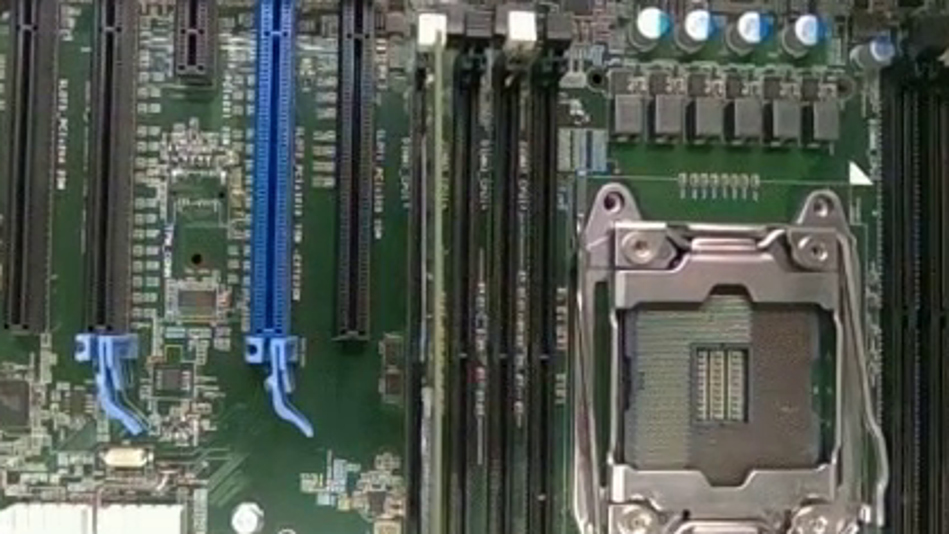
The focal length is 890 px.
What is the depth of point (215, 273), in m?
0.228
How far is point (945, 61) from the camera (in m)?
0.226
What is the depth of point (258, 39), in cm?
22.3
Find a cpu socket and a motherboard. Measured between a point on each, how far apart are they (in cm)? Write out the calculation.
Cpu socket: pixel (726, 429), depth ≈ 22.9 cm
Motherboard: pixel (492, 208), depth ≈ 23.0 cm
Offset across the image ≈ 8.3 cm
Depth offset = 23.0 - 22.9 = 0.1 cm
Straight-line distance = √(offset across the image² + depth offset²) = √(8.3² + 0.1²) = 8.3 cm
